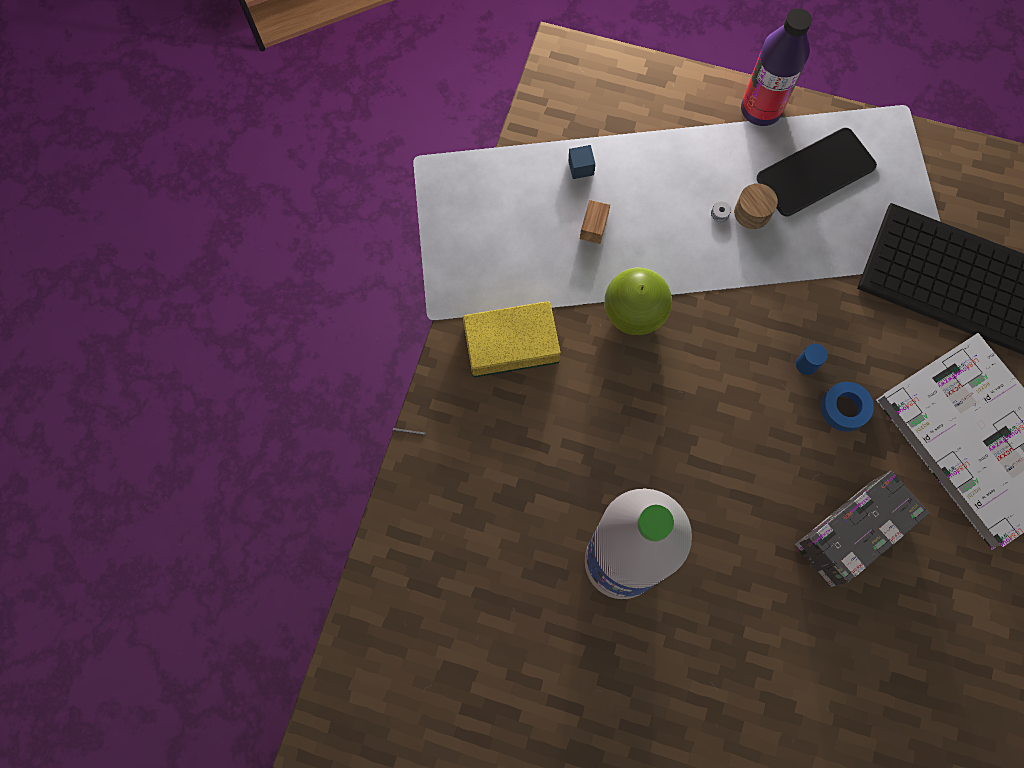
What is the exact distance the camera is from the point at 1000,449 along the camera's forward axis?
3.644 ft

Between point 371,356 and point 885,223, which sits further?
point 371,356

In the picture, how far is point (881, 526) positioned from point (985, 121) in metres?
1.556

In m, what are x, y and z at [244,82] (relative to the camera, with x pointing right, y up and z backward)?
(-0.650, 0.733, -2.253)

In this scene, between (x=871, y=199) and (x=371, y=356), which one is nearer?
(x=871, y=199)

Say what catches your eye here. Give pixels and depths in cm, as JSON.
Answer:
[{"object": "block", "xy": [594, 221], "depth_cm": 120.5}]

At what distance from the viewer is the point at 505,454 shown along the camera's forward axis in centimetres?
114.4

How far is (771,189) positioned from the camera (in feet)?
3.957

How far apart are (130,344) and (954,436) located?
1677mm

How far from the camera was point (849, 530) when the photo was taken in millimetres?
1043

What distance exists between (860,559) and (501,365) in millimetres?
471

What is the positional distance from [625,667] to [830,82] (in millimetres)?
1690

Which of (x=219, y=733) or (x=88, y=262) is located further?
(x=88, y=262)

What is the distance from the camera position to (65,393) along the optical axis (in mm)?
2026

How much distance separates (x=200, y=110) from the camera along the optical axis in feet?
7.321

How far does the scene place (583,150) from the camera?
123.3 centimetres

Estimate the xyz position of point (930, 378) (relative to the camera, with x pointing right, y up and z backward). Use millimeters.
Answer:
(514, 7, -1138)

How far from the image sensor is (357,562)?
110.8cm
